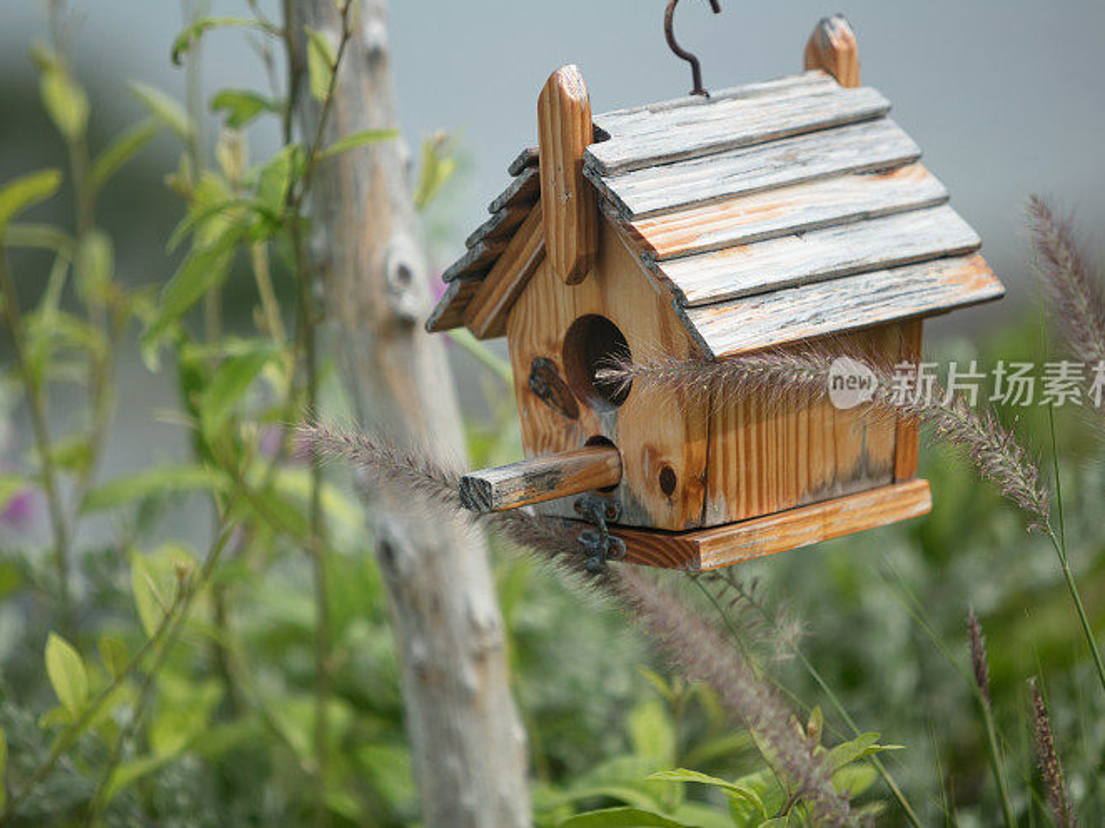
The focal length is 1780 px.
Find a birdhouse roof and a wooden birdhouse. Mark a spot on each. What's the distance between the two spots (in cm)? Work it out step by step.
Birdhouse roof: at (760, 217), depth ≈ 57.4 cm
Wooden birdhouse: at (713, 289), depth ≈ 54.7 cm
Gap in the image plane ≈ 3.0 cm
Depth gap = 57.4 − 54.7 = 2.7 cm
Straight-line distance = √(gap in the image plane² + depth gap²) = √(3.0² + 2.7²) = 4.0 cm
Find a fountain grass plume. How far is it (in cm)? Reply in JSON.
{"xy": [730, 685], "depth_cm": 49.5}
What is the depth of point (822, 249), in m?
0.575
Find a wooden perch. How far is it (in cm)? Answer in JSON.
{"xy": [541, 479], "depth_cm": 57.0}
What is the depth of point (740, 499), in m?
0.586
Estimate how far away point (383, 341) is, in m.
0.711
